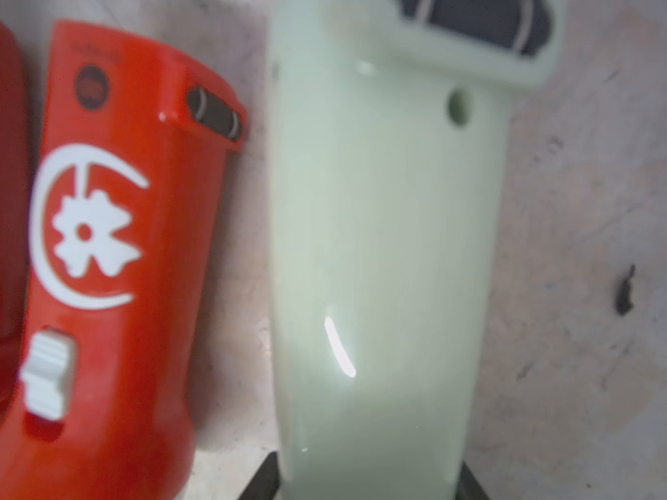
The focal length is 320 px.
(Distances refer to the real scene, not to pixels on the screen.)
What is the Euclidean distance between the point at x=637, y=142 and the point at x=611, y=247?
2.2cm

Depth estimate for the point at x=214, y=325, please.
10.2cm

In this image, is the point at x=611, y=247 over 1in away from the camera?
Yep

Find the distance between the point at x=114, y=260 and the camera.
7.4cm

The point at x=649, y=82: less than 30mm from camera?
Nope

